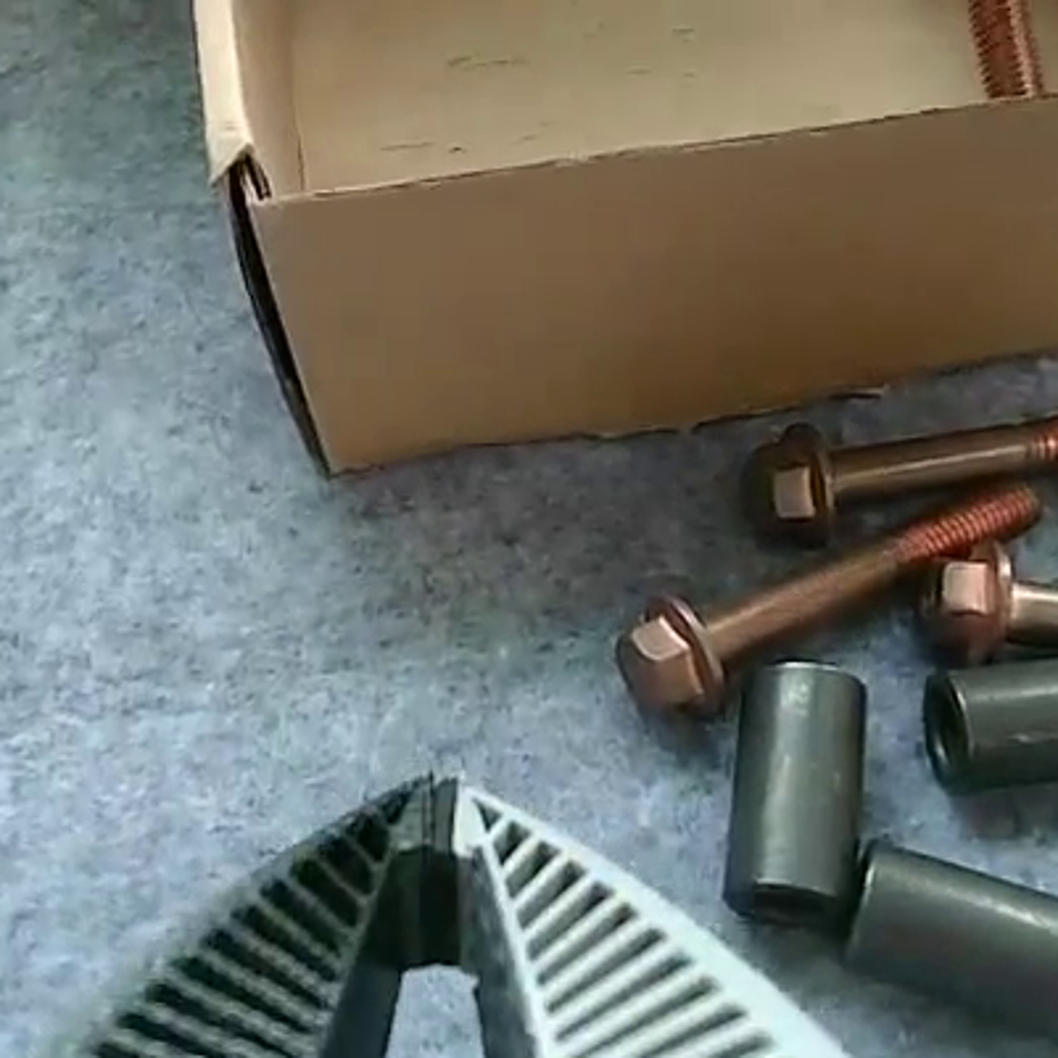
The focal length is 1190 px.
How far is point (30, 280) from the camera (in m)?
0.230
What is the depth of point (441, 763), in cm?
17.5
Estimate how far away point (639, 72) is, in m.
0.242
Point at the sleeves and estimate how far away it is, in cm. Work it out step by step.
Location: (798, 790)
Endpoints: (788, 922), (809, 662)
Apparent span = √((809 - 788)² + (922 - 662)²) = 261 px
Actual span ≈ 3.5 cm
Distance from the camera = focal length × actual span / apparent span = 1190 × 3.5 / 261 = 16.0 cm
